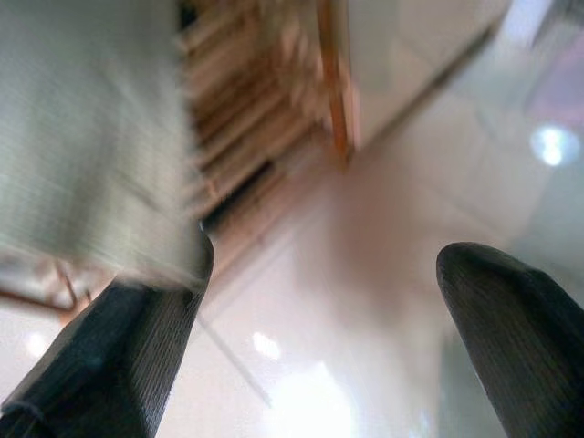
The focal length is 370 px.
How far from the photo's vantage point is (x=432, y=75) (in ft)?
2.876

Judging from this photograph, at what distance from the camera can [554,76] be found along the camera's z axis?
0.865 metres

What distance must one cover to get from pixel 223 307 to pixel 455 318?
0.744 m

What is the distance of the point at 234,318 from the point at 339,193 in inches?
14.23

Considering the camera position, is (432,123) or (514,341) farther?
(432,123)

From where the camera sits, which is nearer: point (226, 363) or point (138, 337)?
point (138, 337)

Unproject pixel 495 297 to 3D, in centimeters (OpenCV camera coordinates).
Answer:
(4.1, 1.6, 7.6)

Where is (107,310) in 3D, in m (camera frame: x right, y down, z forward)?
(-0.033, 0.016, 0.063)

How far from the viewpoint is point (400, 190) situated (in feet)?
2.773

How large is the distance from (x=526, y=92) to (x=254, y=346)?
2.805 ft

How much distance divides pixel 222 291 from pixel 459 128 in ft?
2.175

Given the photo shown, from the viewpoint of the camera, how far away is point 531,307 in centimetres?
6.7

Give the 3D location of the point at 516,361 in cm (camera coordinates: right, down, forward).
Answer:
(4.1, 2.6, 6.8)

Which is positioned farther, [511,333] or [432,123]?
[432,123]

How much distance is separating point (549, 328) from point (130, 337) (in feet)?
0.232

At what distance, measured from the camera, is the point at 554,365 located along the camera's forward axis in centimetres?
6.0

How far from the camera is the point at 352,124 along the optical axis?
0.796 metres

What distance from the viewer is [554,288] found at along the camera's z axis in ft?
0.227

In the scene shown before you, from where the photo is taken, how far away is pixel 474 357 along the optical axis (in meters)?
0.082

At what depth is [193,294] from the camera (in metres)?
0.080

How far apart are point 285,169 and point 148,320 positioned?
2.618 feet
